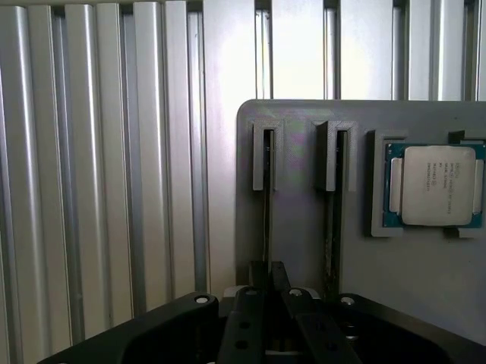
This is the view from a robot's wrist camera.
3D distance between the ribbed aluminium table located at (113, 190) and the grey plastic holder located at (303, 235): 4.6 in.
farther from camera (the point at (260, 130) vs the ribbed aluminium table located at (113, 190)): The ribbed aluminium table located at (113, 190).
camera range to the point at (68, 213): 7.1 in.
